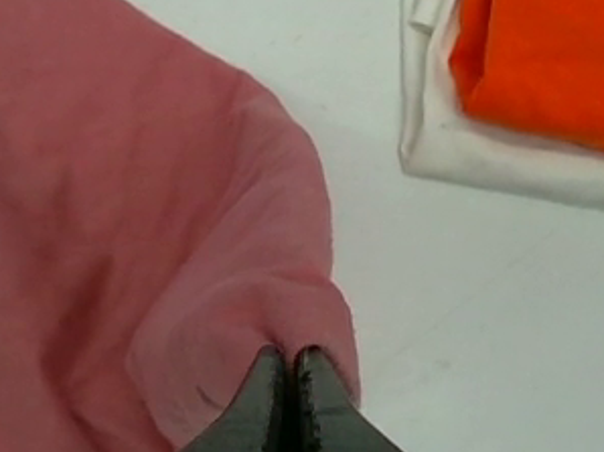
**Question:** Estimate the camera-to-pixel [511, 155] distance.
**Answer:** 0.458 m

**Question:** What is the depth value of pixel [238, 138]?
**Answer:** 0.441 m

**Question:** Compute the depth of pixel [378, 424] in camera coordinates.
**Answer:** 0.433 m

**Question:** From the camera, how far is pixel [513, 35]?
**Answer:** 0.439 m

